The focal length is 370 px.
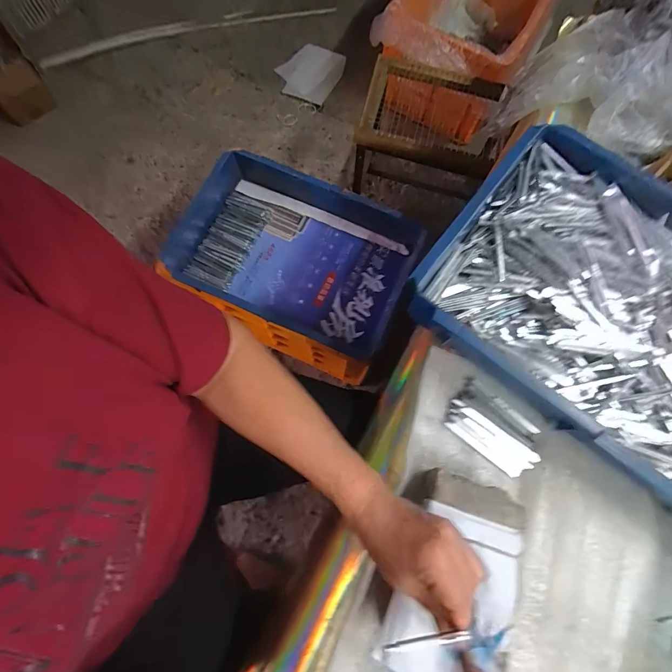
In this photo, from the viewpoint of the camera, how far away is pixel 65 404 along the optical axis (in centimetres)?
18.7

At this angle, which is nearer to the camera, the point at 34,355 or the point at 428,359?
the point at 34,355

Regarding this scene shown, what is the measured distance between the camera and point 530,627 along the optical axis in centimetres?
34.4

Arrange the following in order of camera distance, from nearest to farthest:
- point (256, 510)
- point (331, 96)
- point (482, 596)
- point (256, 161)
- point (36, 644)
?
point (36, 644) < point (482, 596) < point (256, 161) < point (256, 510) < point (331, 96)

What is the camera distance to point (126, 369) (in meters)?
0.228

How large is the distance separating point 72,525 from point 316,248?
1.963 feet

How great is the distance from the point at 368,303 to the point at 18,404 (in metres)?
0.583

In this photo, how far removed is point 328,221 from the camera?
2.433 ft

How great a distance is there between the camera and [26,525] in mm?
190

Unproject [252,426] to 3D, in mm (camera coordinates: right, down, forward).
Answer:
(-72, 78, 319)

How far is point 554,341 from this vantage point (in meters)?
0.380

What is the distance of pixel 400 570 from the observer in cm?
27.7

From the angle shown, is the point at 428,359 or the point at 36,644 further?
the point at 428,359

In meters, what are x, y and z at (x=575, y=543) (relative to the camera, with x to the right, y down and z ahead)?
(0.232, 0.201, 0.358)

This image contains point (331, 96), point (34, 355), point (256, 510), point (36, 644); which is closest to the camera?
point (34, 355)

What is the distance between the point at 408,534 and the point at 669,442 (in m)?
0.284

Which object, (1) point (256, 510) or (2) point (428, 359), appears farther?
(1) point (256, 510)

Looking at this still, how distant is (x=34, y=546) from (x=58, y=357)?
107mm

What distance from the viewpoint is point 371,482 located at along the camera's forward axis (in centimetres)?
31.6

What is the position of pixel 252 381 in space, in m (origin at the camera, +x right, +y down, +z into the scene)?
(-0.070, 0.039, 0.312)

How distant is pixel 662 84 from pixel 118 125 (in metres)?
1.150

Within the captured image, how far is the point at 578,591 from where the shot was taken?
34.9 centimetres

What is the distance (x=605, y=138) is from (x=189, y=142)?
0.935m
